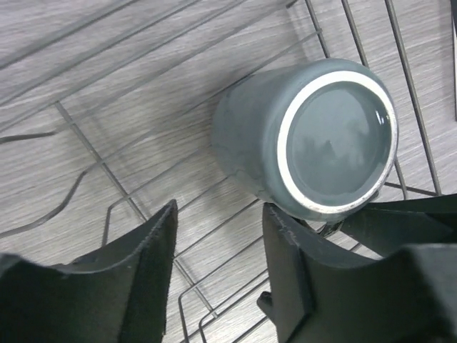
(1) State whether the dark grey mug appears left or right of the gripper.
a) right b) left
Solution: a)
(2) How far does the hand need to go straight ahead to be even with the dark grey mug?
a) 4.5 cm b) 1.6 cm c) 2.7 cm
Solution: b)
